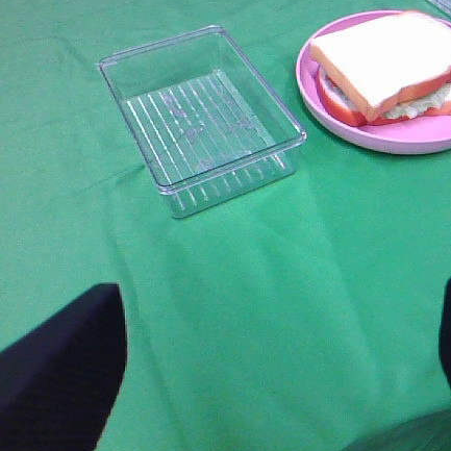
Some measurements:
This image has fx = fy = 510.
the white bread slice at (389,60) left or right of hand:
right
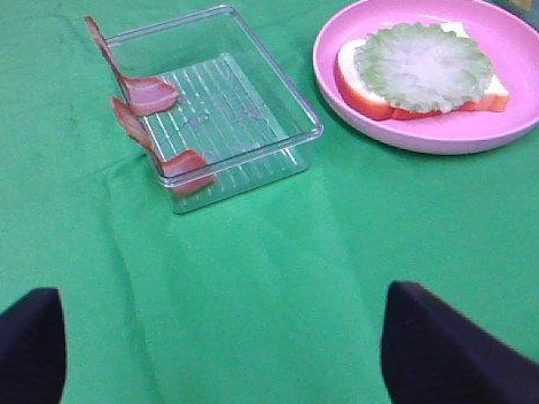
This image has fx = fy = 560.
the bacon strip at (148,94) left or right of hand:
left
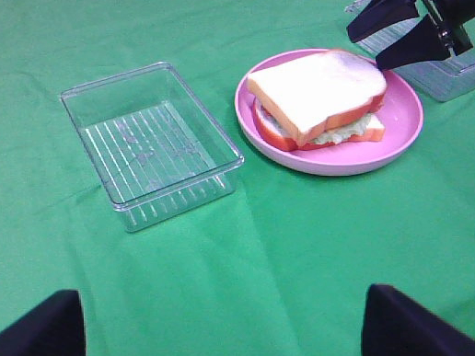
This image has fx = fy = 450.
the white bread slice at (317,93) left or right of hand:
right
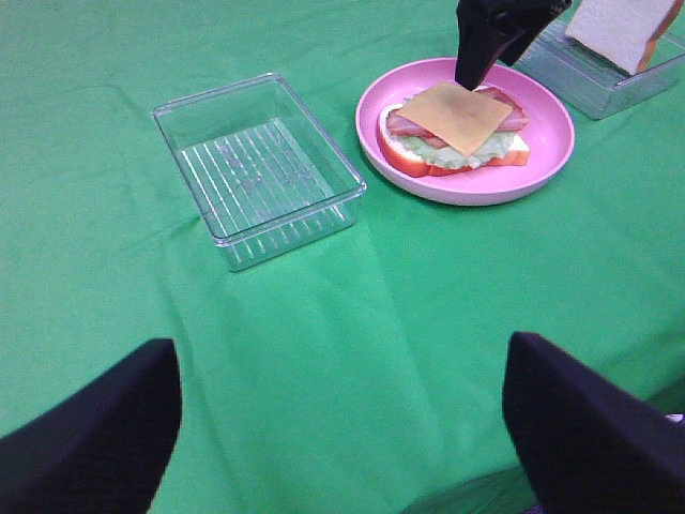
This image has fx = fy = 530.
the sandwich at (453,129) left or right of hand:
right
